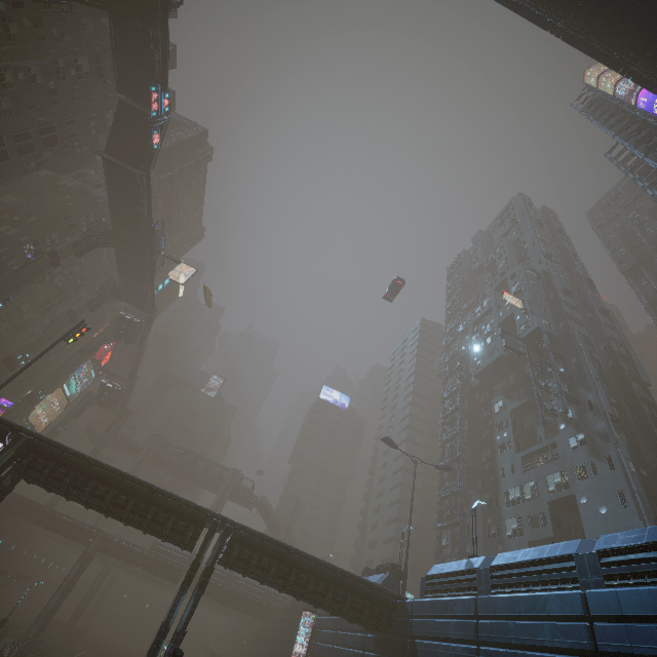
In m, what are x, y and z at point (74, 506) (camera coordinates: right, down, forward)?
(-51.34, 35.99, 66.38)

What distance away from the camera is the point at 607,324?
4319 cm

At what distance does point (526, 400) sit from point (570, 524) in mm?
13316

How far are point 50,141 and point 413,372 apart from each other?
74.1 meters

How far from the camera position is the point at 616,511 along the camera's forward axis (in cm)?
2558

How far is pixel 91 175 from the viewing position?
170 feet

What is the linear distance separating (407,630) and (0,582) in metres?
69.1

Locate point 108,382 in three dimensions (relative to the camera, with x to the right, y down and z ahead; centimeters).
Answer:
(-3921, 960, 5850)

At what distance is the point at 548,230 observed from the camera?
64125 mm

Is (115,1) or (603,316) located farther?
(603,316)

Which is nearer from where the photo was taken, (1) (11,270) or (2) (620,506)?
(2) (620,506)

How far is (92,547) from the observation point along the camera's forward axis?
44438 mm

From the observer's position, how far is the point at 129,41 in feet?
101

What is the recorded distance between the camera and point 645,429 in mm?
32000

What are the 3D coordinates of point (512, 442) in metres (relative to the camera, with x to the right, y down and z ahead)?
(21.84, 13.57, 38.94)

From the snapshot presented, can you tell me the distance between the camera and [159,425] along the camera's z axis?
262 feet

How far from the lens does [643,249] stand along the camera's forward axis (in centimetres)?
6512

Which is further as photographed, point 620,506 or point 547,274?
point 547,274

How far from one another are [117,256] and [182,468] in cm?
4228

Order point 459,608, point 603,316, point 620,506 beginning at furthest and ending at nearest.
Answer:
1. point 603,316
2. point 620,506
3. point 459,608

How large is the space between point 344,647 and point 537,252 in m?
56.4

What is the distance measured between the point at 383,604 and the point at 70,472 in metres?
22.0

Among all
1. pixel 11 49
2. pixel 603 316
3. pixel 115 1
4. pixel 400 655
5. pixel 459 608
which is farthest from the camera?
pixel 603 316
